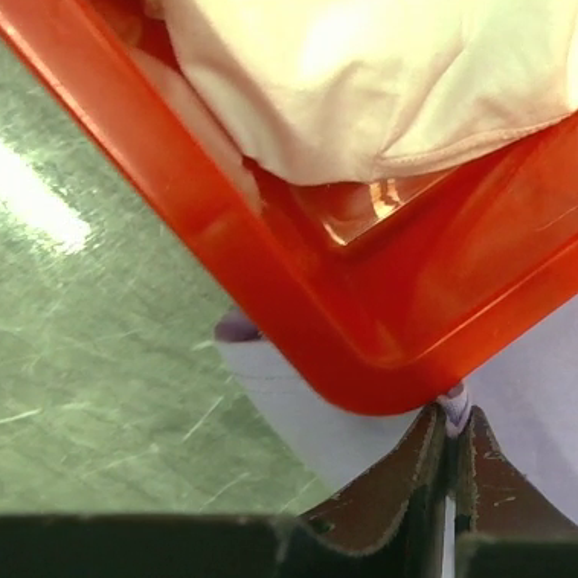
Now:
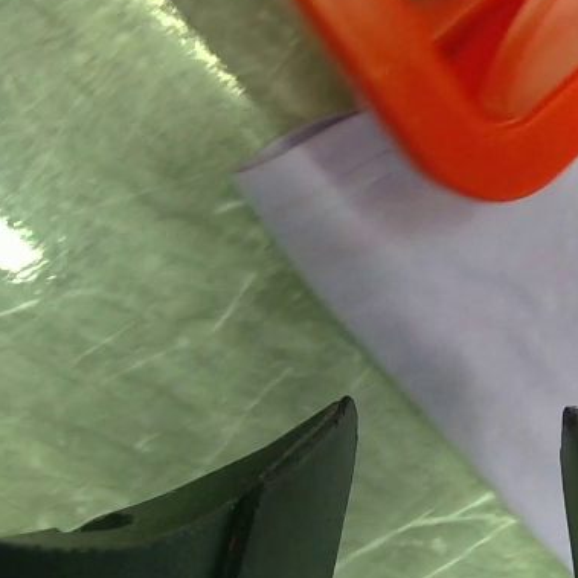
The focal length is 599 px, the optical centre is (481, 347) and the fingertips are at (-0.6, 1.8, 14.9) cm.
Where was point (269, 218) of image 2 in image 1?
[231, 366]
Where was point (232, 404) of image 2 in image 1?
[192, 499]
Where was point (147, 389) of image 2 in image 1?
[119, 483]
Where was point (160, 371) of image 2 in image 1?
[132, 470]
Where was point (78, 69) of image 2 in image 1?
[90, 238]
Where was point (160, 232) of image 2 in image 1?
[144, 362]
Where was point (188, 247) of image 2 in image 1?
[166, 375]
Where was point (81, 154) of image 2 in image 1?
[85, 302]
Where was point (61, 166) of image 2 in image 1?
[68, 310]
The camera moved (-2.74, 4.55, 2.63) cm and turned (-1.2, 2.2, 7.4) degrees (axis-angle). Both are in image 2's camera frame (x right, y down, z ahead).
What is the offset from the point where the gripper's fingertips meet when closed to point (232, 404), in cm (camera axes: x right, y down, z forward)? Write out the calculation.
Same point in image 1: (192, 499)
Lens distortion: small
With the camera's turn undone = (192, 499) rotated by (1.2, -2.2, -7.4) degrees = (187, 526)
Disparity in y = 526 - 404 = 122 px
Pixels from centre = 526 - 347 = 179 px
Depth = (focal length * move down - pixels from centre * move ahead) / disparity = (599 * 4.55 - 179 * 2.63) / 122 = (2725.45 - 470.77) / 122 = 2254.68 / 122 = 18.5 cm
Right of the camera = (x - centre x) * depth / focal length = (232 - 481) * 18.5 / 599 = -7.7 cm
Down from the camera = (y - centre y) * depth / focal length = (404 - 347) * 18.5 / 599 = 1.8 cm
From the fingertips = (right, down, depth) - fingertips = (-7.7, 1.8, 18.5) - (-0.6, 1.8, 14.9) = (-7.1, 0.0, 3.6) cm
Is that point where the fingertips would close? no
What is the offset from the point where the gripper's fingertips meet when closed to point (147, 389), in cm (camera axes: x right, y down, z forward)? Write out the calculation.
Same point in image 1: (119, 483)
Lens distortion: small
With the camera's turn undone = (119, 483) rotated by (1.2, -2.2, -7.4) degrees = (109, 521)
Disparity in y = 521 - 389 = 132 px
Pixels from centre = 521 - 347 = 174 px
Depth = (focal length * move down - pixels from centre * move ahead) / disparity = (599 * 4.55 - 174 * 2.63) / 132 = (2725.45 - 457.62) / 132 = 2267.83 / 132 = 17.2 cm
Right of the camera = (x - centre x) * depth / focal length = (147 - 481) * 17.2 / 599 = -9.6 cm
Down from the camera = (y - centre y) * depth / focal length = (389 - 347) * 17.2 / 599 = 1.2 cm
From the fingertips = (right, down, depth) - fingertips = (-9.6, 1.2, 17.2) - (-0.6, 1.8, 14.9) = (-9.0, -0.6, 2.3) cm
Is that point where the fingertips would close? no
